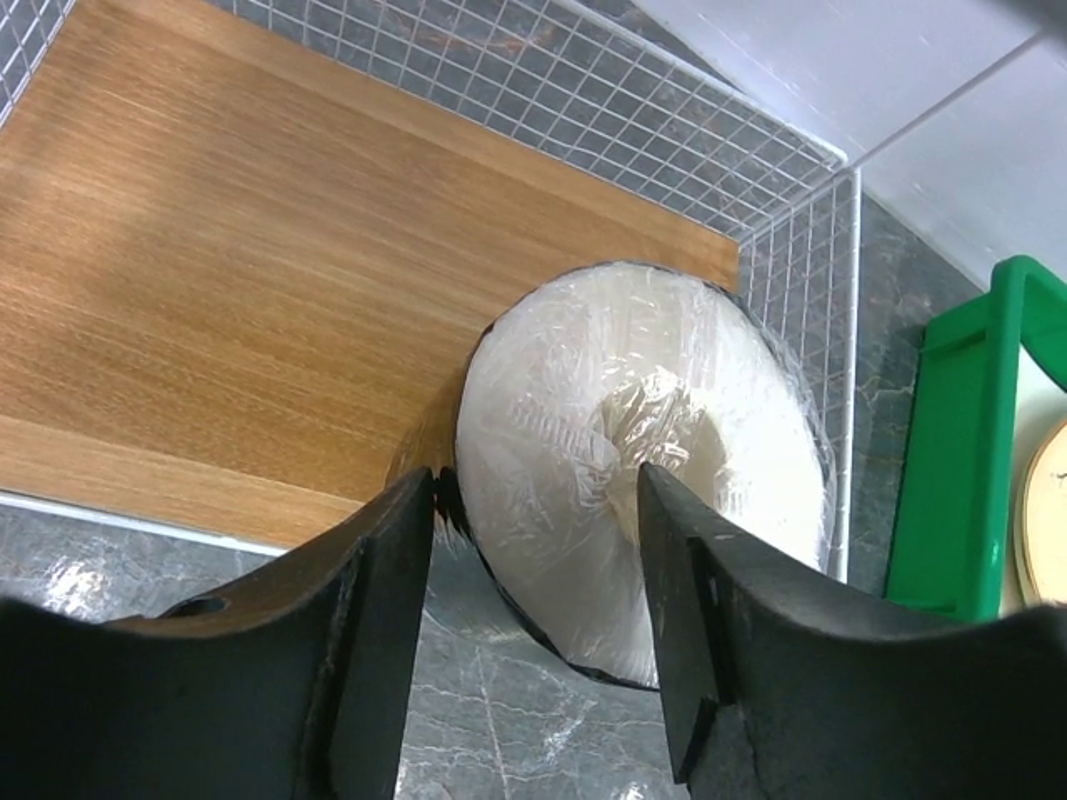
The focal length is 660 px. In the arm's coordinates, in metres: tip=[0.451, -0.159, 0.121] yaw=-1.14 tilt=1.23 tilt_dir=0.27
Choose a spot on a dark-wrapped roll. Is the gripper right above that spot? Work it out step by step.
Dark-wrapped roll: pixel (701, 384)
Spot straight below the gripper: (535, 483)
Gap right in the picture ≈ 0.036 m
Gap up in the picture ≈ 0.023 m
Picture right, in the arm's axes = (cos(yaw), sin(yaw)) = (cos(-1.14), sin(-1.14)) = (0.418, -0.909)
Picture up, in the arm's axes = (-sin(yaw), cos(yaw)) = (0.909, 0.418)
Move = gap right × picture right + gap up × picture up = 0.036 × (0.418, -0.909) + 0.023 × (0.909, 0.418) = (0.036, -0.023) m
Goal = tip + move = (0.451, -0.159) + (0.036, -0.023) = (0.487, -0.182) m
Length of the move = √(0.036² + (-0.023)²) = 0.043 m
Lined up (within 0.02 m)? 0.043 ≥ 0.02, so no
